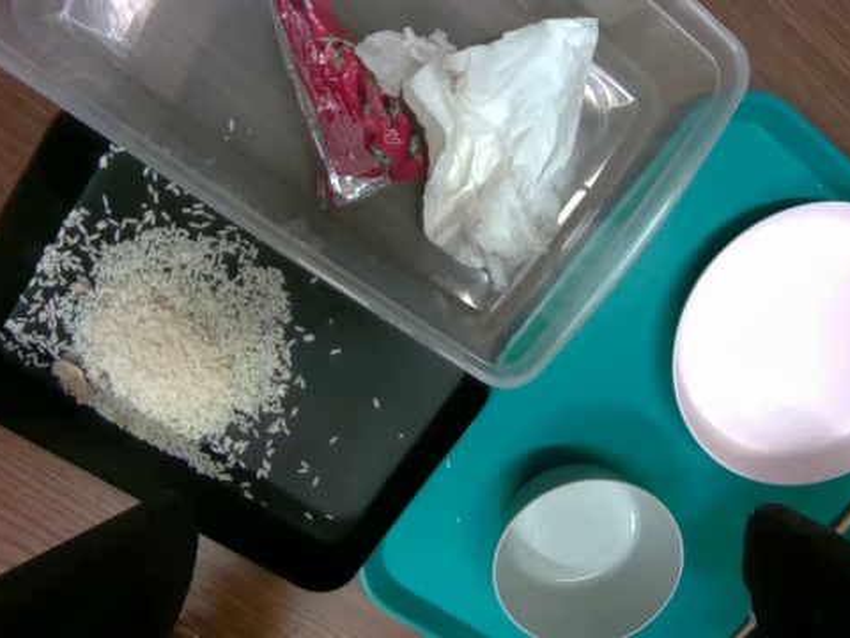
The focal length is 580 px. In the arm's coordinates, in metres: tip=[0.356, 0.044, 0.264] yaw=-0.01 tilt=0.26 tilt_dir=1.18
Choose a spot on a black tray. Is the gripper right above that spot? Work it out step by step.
Black tray: pixel (13, 396)
Going straight down, the gripper lands at: (428, 284)
Offset right in the picture ≈ -0.254 m
Offset up in the picture ≈ -0.068 m
Picture right, in the arm's axes = (cos(yaw), sin(yaw)) = (cos(-0.01), sin(-0.01)) = (1.000, -0.010)
Picture up, in the arm's axes = (-sin(yaw), cos(yaw)) = (0.010, 1.000)
Move = offset right × picture right + offset up × picture up = -0.254 × (1.000, -0.010) + (-0.068) × (0.010, 1.000) = (-0.255, -0.065) m
Goal = tip + move = (0.356, 0.044) + (-0.255, -0.065) = (0.101, -0.021) m
Length of the move = √((-0.255)² + (-0.065)²) = 0.263 m
Lined up (within 0.02 m)? 0.263 ≥ 0.02, so no
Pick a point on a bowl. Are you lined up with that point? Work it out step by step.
Bowl: pixel (590, 543)
Going straight down, the gripper lands at: (428, 284)
Offset right in the picture ≈ 0.114 m
Offset up in the picture ≈ -0.185 m
Picture right, in the arm's axes = (cos(yaw), sin(yaw)) = (cos(-0.01), sin(-0.01)) = (1.000, -0.010)
Picture up, in the arm's axes = (-sin(yaw), cos(yaw)) = (0.010, 1.000)
Move = offset right × picture right + offset up × picture up = 0.114 × (1.000, -0.010) + (-0.185) × (0.010, 1.000) = (0.112, -0.186) m
Goal = tip + move = (0.356, 0.044) + (0.112, -0.186) = (0.468, -0.142) m
Length of the move = √(0.112² + (-0.186)²) = 0.217 m
Lined up (within 0.02 m)? 0.217 ≥ 0.02, so no
